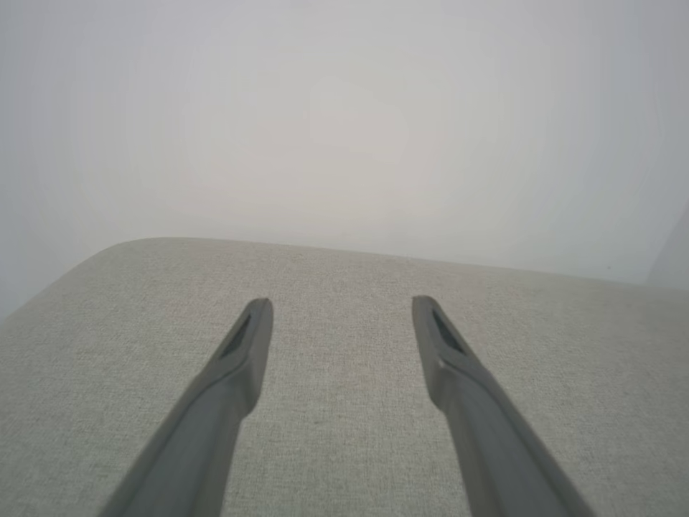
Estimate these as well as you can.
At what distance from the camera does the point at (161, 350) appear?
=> 0.30m
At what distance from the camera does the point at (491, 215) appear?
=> 0.68m
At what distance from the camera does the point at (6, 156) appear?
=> 0.62m
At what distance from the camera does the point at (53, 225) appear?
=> 0.68m
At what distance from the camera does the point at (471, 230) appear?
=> 0.70m
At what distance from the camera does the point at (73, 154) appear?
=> 0.62m
